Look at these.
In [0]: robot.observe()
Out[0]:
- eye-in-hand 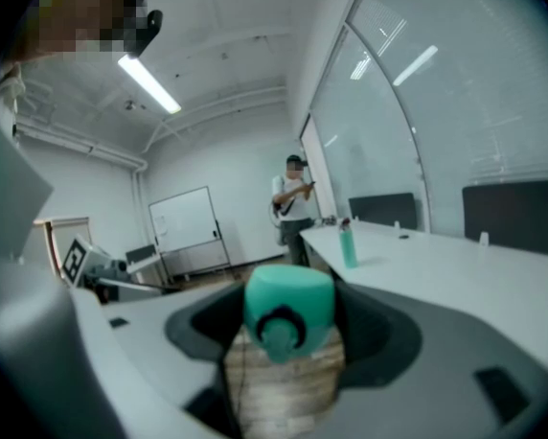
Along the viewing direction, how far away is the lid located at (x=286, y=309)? roughly 0.2 ft
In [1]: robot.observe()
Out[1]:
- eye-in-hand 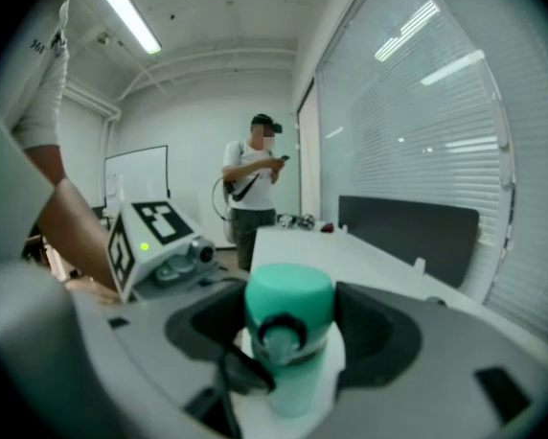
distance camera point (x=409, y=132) roughly 1.2 ft
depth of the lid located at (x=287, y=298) roughly 0.2 ft
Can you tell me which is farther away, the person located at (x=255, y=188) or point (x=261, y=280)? the person located at (x=255, y=188)
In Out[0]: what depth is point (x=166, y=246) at roughly 7.5 ft
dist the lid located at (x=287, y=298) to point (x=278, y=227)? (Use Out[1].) roughly 3.5 ft
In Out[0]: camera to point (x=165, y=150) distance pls roughly 9.5 ft
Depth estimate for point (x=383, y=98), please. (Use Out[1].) roughly 1.4 ft
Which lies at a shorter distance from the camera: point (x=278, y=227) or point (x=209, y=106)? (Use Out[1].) point (x=278, y=227)
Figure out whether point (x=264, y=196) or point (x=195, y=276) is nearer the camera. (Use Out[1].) point (x=195, y=276)
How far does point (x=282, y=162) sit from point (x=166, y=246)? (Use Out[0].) roughly 9.0 ft
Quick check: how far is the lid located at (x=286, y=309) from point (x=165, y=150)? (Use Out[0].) roughly 13.9 ft
